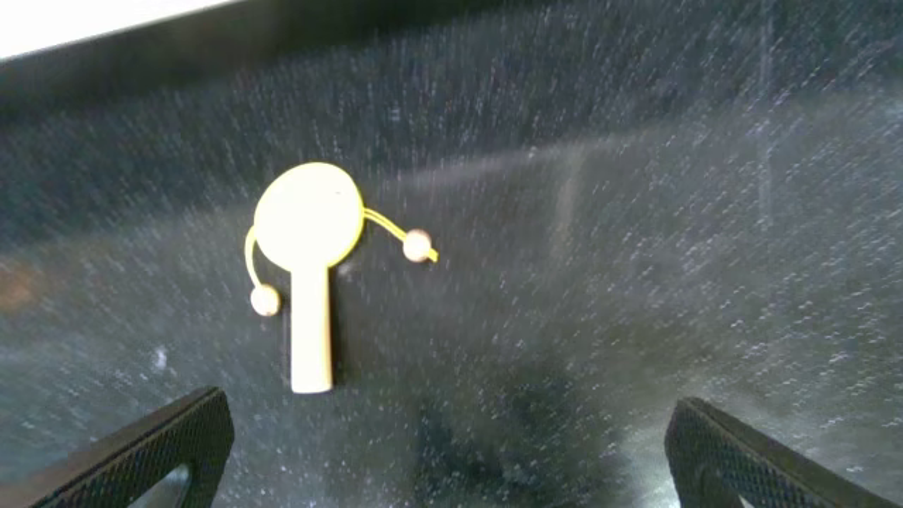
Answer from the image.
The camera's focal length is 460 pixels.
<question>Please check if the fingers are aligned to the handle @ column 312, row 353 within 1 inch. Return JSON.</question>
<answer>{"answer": false}</answer>
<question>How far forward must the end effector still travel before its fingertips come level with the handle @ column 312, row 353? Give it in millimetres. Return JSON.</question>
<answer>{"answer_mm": 65}</answer>
